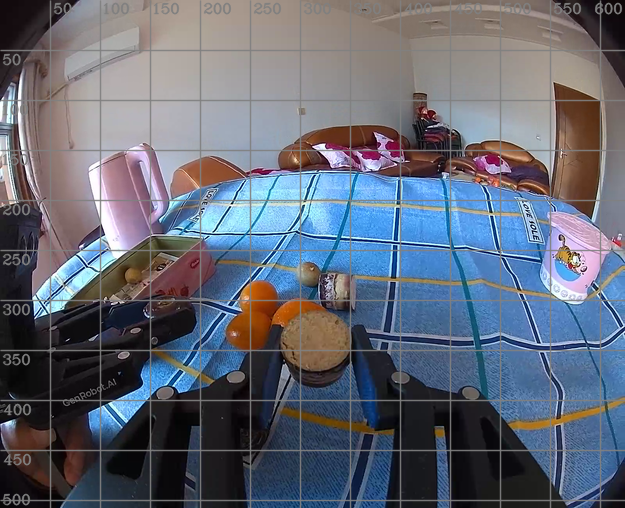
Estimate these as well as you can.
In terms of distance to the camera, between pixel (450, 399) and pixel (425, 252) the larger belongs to pixel (425, 252).
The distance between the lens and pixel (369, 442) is 0.115 m.
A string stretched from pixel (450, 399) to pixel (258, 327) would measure 0.144 m.
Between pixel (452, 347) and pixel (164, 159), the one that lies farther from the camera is pixel (164, 159).
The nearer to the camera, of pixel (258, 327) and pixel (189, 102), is pixel (258, 327).
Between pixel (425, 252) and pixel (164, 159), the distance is 2.345 m.
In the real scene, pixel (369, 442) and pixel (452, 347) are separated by 0.098 m, point to point.
